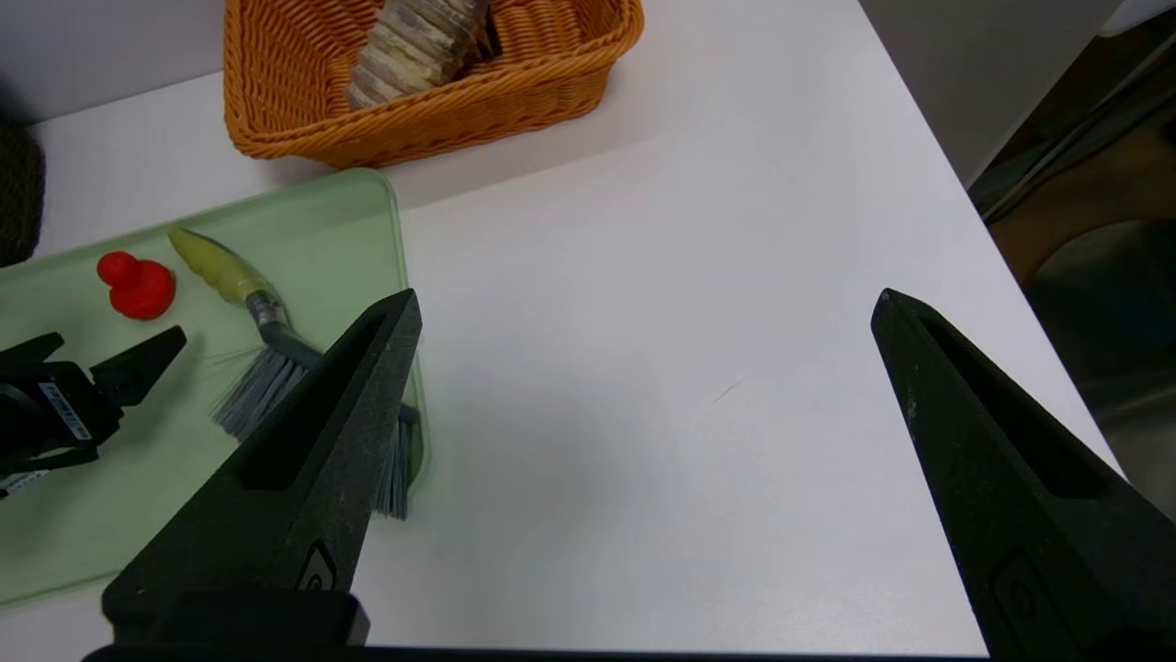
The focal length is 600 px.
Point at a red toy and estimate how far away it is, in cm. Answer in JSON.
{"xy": [141, 281], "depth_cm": 44.3}
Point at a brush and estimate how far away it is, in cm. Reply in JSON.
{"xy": [288, 357], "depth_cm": 39.0}
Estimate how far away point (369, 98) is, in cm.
44.0
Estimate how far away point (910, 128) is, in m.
0.443
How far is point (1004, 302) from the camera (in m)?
0.388
